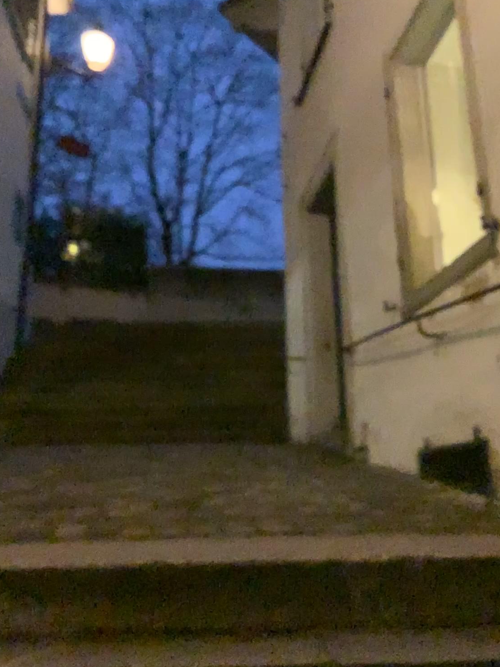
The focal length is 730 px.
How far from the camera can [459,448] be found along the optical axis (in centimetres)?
324

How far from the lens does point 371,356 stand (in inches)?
182

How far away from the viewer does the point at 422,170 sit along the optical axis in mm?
4312

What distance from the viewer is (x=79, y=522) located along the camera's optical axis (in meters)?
2.33

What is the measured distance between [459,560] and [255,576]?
1.68 ft

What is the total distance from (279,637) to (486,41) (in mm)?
2554

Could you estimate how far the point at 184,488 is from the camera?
127 inches

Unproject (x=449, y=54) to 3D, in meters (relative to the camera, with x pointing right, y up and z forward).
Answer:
(1.13, 1.58, 4.11)

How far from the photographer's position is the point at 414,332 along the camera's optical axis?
3836 millimetres

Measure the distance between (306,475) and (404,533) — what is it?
5.38ft

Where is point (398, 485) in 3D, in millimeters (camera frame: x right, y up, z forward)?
(670, -685, 3343)

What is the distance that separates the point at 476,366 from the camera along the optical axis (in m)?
3.10

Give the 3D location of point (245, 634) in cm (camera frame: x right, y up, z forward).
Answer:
(-1, -69, 170)

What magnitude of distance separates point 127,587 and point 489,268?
2010 mm

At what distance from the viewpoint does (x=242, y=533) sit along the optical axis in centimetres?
212

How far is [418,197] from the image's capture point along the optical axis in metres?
4.29
